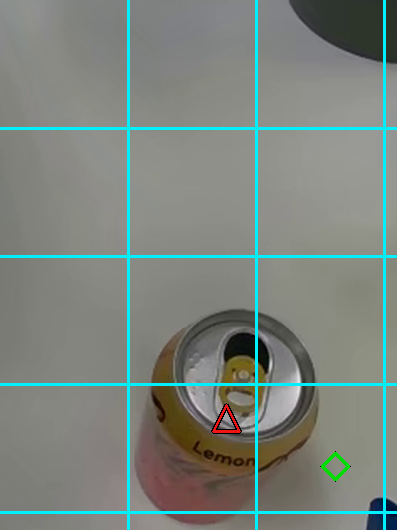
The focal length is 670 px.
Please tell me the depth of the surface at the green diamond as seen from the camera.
36.4cm
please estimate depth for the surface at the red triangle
23.9cm
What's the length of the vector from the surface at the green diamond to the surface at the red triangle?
15.2cm
